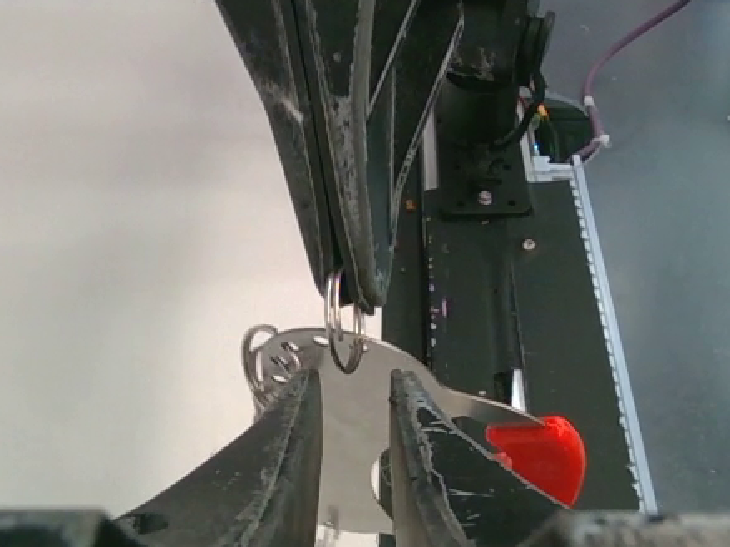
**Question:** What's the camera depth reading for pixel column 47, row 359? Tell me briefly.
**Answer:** Around 49.7 centimetres.

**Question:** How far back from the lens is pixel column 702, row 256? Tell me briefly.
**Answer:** About 52.9 centimetres.

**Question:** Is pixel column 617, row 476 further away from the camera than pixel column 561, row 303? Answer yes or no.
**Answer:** no

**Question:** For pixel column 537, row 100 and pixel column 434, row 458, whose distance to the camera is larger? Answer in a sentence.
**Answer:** My answer is pixel column 537, row 100.

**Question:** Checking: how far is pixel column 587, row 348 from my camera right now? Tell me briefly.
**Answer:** Somewhere near 48.2 centimetres.

